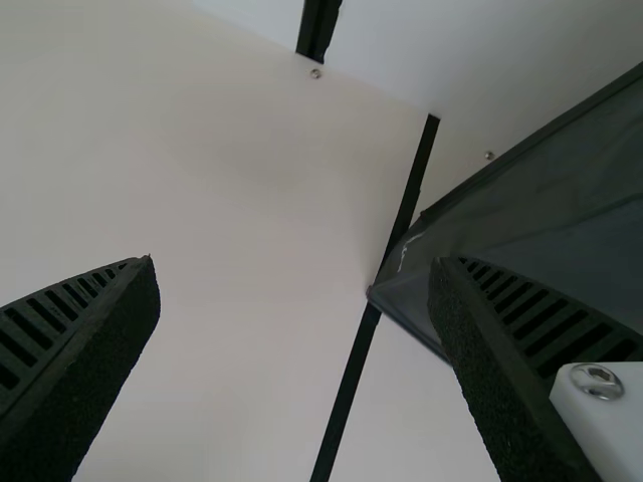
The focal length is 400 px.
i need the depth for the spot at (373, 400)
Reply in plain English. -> Looks like 41.3 centimeters.
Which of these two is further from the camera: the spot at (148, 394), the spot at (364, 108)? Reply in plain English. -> The spot at (364, 108) is further.
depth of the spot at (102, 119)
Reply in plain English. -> About 43.6 centimeters.
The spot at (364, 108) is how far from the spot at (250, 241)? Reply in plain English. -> approx 23.1 centimeters
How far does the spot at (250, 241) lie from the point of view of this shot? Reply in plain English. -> Roughly 43.2 centimeters from the viewpoint.
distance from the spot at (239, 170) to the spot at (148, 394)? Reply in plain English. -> Best guess: 25.0 centimeters.
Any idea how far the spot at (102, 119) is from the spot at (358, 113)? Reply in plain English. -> It comes to 30.1 centimeters.
